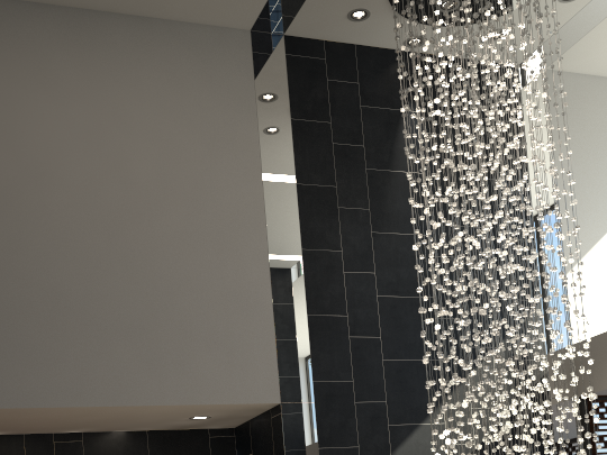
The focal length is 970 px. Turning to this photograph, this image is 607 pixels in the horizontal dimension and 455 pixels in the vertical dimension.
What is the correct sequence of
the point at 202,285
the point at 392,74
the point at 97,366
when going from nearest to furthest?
the point at 97,366 < the point at 202,285 < the point at 392,74

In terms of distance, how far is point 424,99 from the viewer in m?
9.31

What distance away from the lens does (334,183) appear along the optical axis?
868cm

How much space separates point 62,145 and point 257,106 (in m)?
1.69

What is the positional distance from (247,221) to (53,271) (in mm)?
1648

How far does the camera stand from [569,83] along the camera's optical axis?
9.98 metres

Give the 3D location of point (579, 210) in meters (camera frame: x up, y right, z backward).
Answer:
(0.14, 2.61, -9.57)

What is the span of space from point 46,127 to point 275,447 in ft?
9.95

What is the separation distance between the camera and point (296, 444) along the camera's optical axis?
776 centimetres

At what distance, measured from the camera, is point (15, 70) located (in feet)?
26.2

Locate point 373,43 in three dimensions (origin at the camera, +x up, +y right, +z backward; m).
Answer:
(1.53, 0.61, -9.23)

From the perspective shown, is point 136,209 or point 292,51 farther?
point 292,51

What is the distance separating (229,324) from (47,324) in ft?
4.68

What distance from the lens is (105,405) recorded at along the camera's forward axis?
7318mm

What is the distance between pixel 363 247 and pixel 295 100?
1347mm

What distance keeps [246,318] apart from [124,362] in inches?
42.6

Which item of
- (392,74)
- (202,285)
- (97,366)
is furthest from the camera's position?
(392,74)

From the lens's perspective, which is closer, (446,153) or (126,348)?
(126,348)

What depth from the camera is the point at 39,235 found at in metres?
7.60

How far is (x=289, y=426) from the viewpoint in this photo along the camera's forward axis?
7791mm

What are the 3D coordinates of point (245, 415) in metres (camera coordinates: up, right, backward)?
(-1.57, -0.50, -8.28)

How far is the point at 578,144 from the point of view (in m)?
9.81

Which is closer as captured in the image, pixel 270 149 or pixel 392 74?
pixel 270 149
